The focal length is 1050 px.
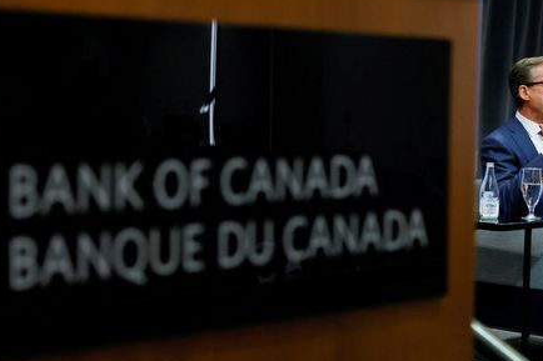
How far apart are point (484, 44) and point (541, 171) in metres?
2.47

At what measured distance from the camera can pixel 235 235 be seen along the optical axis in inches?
34.1

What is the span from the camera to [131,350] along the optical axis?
2.69 feet

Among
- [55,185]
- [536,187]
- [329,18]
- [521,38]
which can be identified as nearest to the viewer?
[55,185]

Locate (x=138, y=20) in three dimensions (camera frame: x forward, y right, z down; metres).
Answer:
(0.80, -0.10, -0.12)

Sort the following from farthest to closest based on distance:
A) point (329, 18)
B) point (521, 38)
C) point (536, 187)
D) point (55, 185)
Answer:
point (521, 38) > point (536, 187) > point (329, 18) > point (55, 185)

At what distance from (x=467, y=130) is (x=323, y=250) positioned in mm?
212

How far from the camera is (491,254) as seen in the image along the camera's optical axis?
3.84 meters

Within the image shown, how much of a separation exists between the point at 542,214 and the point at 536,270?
12.3 inches

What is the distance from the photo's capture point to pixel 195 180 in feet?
2.77

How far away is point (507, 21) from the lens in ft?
20.3

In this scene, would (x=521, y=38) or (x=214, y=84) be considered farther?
(x=521, y=38)

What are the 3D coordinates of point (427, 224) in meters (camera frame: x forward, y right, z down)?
(0.99, 0.15, 0.04)

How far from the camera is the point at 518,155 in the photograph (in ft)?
12.9

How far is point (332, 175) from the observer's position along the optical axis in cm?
92

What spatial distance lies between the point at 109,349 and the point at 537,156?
11.0 ft

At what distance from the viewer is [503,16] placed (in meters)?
6.18

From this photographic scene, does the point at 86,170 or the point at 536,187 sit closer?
the point at 86,170

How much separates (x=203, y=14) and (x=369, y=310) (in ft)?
1.03

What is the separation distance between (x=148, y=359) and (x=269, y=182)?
177 mm

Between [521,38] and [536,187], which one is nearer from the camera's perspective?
[536,187]

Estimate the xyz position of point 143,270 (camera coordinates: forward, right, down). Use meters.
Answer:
(0.82, -0.10, 0.07)

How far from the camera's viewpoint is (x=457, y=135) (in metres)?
1.01
